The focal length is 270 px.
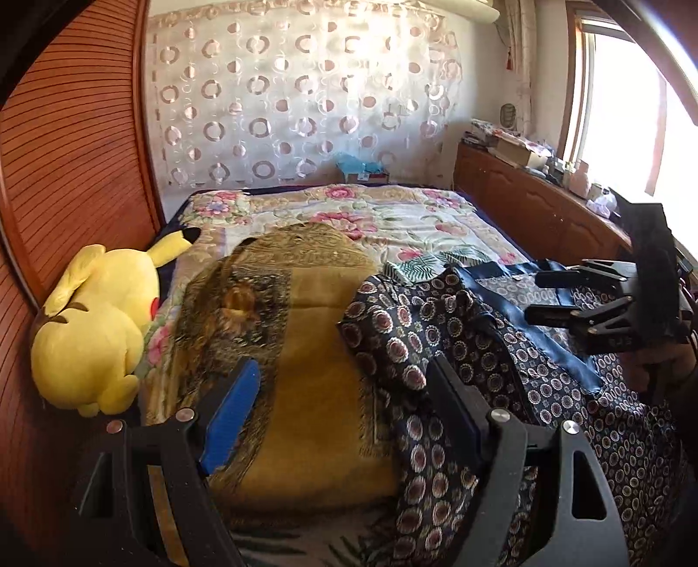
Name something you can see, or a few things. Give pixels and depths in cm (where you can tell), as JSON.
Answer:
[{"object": "folded mustard-gold patterned cloth", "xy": [305, 349], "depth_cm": 18.0}, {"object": "wooden wardrobe", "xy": [65, 174]}, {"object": "yellow plush toy", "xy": [91, 340]}, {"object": "wooden cabinet", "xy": [545, 217], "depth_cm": 120.4}, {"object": "floral quilt", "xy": [371, 217], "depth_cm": 105.6}]

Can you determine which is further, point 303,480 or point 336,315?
point 336,315

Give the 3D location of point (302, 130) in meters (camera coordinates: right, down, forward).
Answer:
(-0.267, -1.103, 1.579)

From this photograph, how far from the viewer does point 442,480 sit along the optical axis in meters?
0.12

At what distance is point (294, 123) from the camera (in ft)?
5.03

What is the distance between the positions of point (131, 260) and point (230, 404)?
20.73 inches

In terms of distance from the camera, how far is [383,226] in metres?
1.00

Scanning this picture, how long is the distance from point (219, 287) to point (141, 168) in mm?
919

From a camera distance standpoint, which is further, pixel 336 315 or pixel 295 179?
pixel 295 179

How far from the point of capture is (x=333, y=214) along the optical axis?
41.64 inches

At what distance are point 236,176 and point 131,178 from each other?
1.11 meters

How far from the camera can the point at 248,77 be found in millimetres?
1237

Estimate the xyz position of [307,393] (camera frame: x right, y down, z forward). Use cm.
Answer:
(-2.1, 6.1, 15.6)

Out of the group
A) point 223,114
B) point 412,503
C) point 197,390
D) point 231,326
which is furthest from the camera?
point 223,114

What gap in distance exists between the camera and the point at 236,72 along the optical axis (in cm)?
118.7

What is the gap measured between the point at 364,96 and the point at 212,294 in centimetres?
188.7

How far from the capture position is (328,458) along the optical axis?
0.12 metres

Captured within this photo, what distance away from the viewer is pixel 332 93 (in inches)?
56.91
